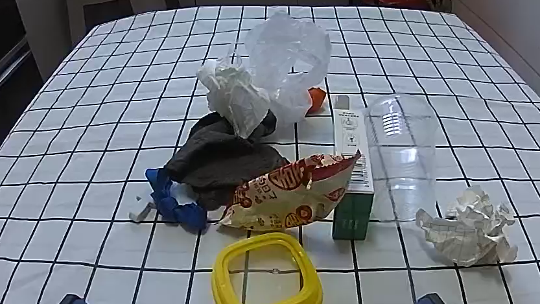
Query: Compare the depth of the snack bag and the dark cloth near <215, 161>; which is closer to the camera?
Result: the snack bag
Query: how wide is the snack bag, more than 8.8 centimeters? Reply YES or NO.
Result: NO
